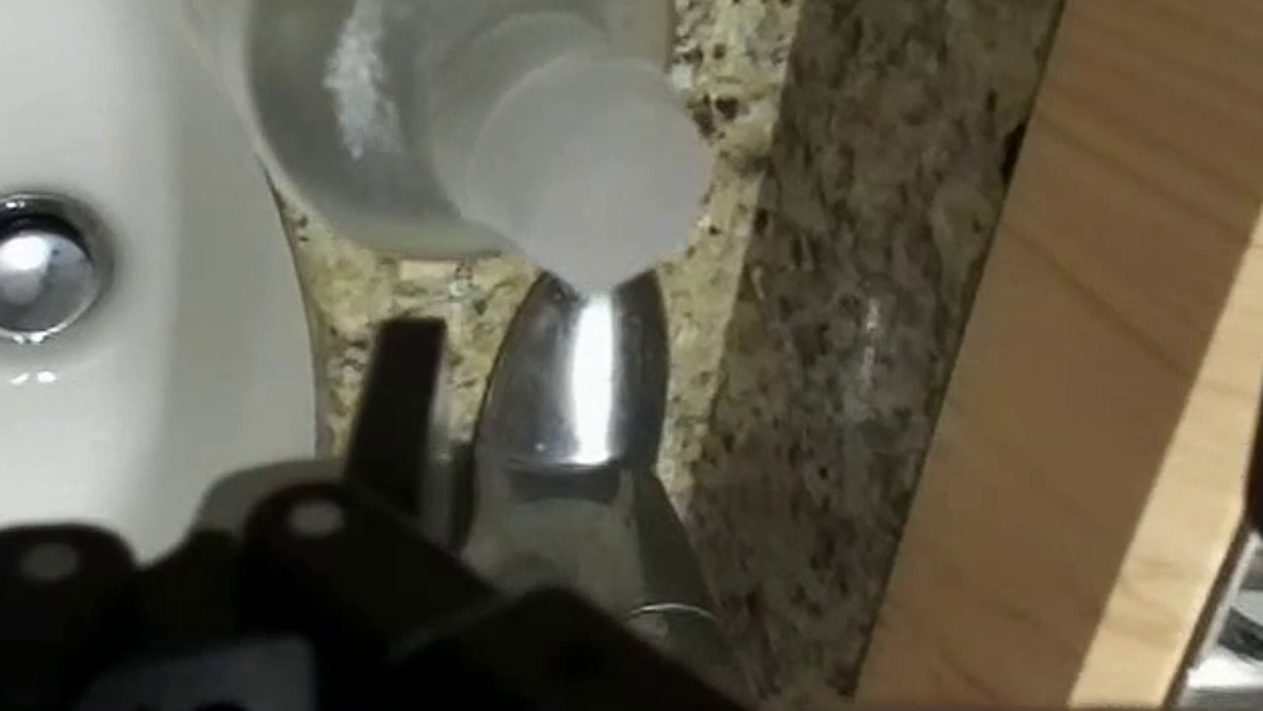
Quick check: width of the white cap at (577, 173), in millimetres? 26 mm.
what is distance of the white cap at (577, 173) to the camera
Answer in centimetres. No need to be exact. 15 cm.
